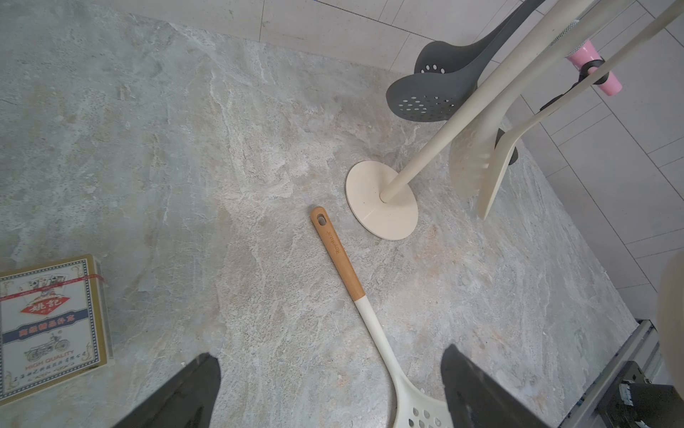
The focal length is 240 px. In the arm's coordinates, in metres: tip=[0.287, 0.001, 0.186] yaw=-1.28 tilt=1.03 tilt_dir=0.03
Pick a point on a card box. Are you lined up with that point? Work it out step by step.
Card box: pixel (52, 322)
Going straight down, the gripper lands at: (264, 364)
Error right in the picture ≈ -0.165 m
Error up in the picture ≈ 0.025 m
Picture right, in the arm's axes = (cos(yaw), sin(yaw)) = (cos(-1.28), sin(-1.28)) = (0.287, -0.958)
Picture up, in the arm's axes = (-sin(yaw), cos(yaw)) = (0.958, 0.287)
Move = error right · picture right + error up · picture up = -0.165 · (0.287, -0.958) + 0.025 · (0.958, 0.287) = (-0.023, 0.165) m
Goal = tip + move = (0.287, 0.001) + (-0.023, 0.165) = (0.264, 0.166) m
Length of the move = √((-0.023)² + 0.165²) = 0.167 m
Lined up (within 0.02 m)? 0.167 ≥ 0.02, so no
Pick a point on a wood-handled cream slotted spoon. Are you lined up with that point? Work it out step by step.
Wood-handled cream slotted spoon: pixel (342, 259)
Going straight down, the gripper lands at: (264, 364)
Error right in the picture ≈ 0.079 m
Error up in the picture ≈ 0.107 m
Picture right, in the arm's axes = (cos(yaw), sin(yaw)) = (cos(-1.28), sin(-1.28)) = (0.287, -0.958)
Picture up, in the arm's axes = (-sin(yaw), cos(yaw)) = (0.958, 0.287)
Move = error right · picture right + error up · picture up = 0.079 · (0.287, -0.958) + 0.107 · (0.958, 0.287) = (0.125, -0.045) m
Goal = tip + move = (0.287, 0.001) + (0.125, -0.045) = (0.412, -0.044) m
Length of the move = √(0.125² + (-0.045)²) = 0.133 m
Lined up (within 0.02 m)? 0.133 ≥ 0.02, so no
